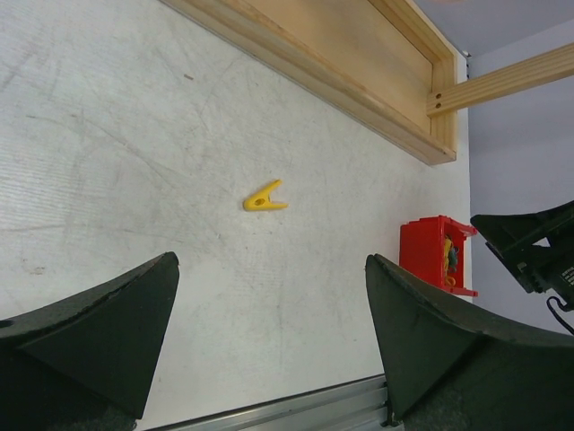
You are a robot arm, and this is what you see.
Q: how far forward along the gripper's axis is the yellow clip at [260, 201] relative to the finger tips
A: 19.1 cm
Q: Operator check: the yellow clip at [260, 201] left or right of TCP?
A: Left
